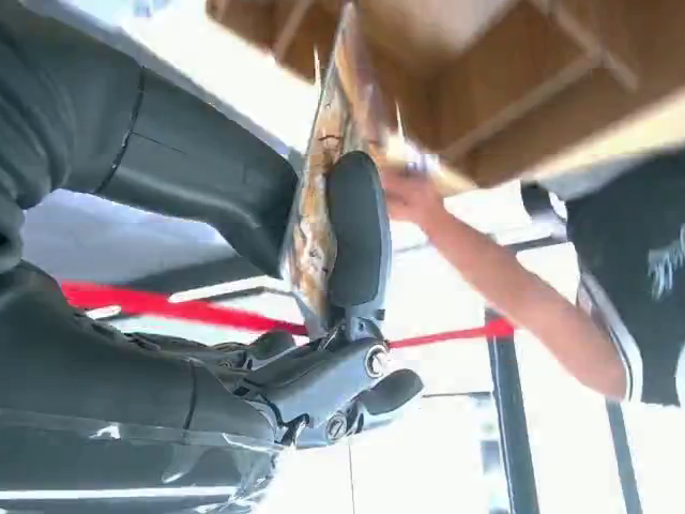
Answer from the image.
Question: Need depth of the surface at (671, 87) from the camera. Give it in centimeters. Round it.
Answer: 18cm.

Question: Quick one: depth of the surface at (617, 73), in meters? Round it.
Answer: 0.19m.

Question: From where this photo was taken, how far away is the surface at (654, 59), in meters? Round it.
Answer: 0.18m.

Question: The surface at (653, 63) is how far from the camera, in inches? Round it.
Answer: 7in.

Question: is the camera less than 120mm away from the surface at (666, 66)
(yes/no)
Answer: No.

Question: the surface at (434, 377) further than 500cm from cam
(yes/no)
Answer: No.

